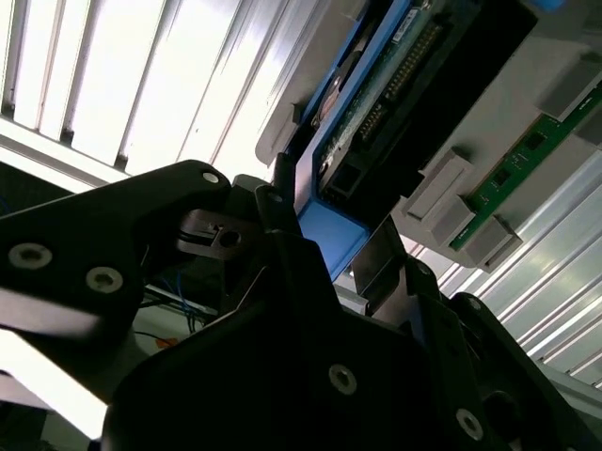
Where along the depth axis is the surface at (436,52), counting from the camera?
9.2 cm

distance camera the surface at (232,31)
22.6 cm

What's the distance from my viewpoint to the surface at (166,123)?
25.7 cm

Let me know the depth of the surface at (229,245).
10.4 cm

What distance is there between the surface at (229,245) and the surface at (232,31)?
17.5 cm

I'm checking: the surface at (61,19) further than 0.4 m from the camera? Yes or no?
No

